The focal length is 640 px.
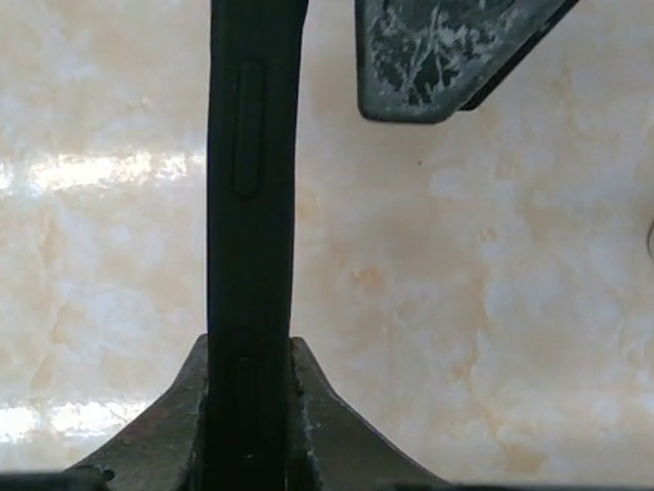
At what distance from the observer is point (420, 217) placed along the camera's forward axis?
294mm

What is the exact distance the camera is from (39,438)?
28.5 centimetres

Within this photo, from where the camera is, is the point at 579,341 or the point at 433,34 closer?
the point at 433,34

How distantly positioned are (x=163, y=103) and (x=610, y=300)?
0.728ft

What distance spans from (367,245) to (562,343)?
0.334 ft

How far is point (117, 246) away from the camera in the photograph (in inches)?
11.17

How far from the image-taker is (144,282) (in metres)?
0.286

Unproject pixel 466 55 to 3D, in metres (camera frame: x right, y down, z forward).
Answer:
(0.018, -0.025, 0.088)

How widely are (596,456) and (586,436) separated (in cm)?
1.1

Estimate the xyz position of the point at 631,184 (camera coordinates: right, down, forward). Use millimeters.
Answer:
(137, -27, 302)

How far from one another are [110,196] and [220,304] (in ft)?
0.694

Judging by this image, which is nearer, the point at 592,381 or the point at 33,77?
the point at 33,77

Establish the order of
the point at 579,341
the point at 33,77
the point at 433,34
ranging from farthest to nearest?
the point at 579,341, the point at 33,77, the point at 433,34

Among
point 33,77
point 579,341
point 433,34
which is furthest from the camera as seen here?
point 579,341

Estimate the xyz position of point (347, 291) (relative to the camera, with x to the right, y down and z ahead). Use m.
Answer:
(0.009, 0.021, 0.294)

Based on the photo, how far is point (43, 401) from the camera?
11.21 inches

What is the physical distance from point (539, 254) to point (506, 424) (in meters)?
0.081

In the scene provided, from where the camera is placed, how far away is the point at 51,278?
0.282 meters

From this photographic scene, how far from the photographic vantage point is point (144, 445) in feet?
0.273

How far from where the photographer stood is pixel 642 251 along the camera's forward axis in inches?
11.97

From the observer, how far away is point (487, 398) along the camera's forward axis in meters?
0.302

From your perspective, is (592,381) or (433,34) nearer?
(433,34)

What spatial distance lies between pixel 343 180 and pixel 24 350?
16.5 centimetres
